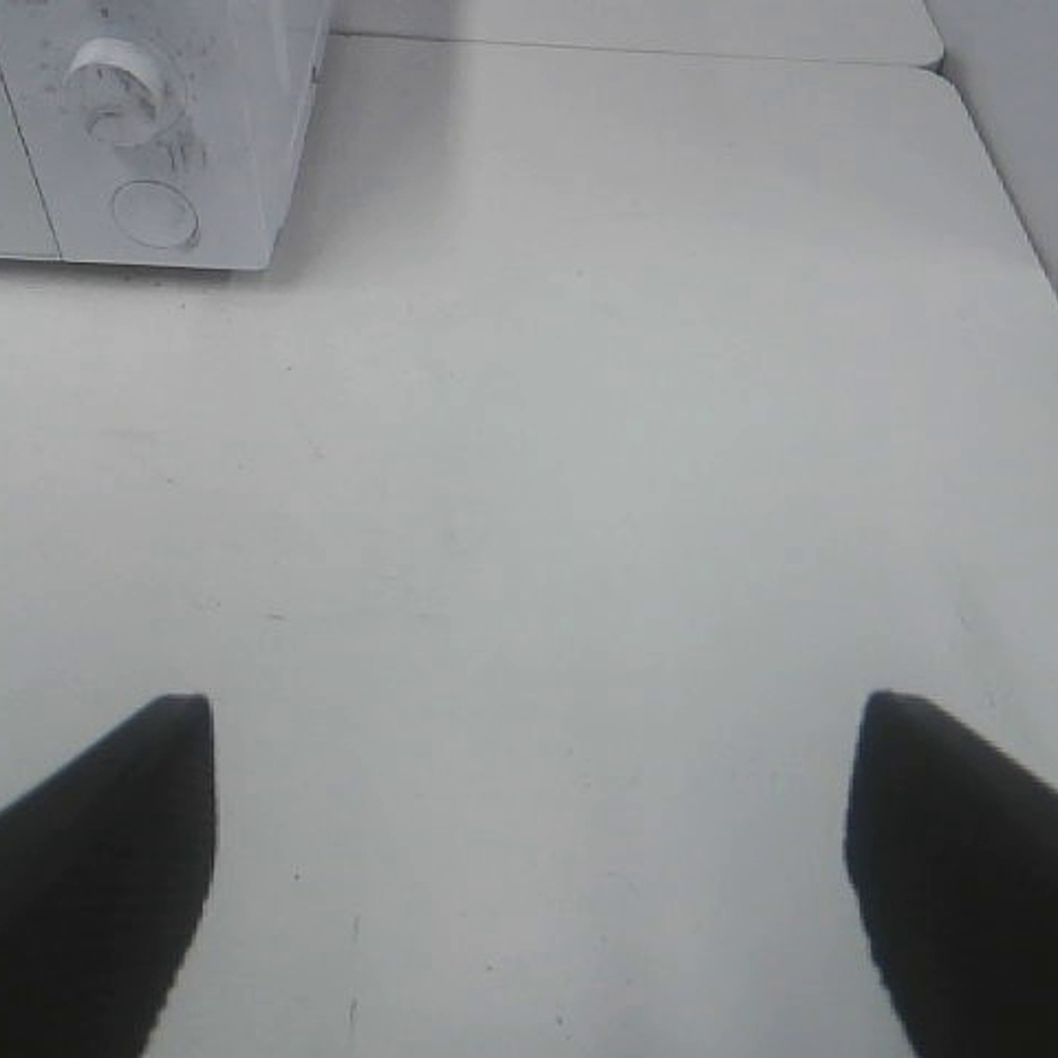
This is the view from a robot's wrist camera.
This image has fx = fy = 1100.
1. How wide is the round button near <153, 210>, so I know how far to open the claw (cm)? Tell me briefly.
Approximately 3.6 cm.
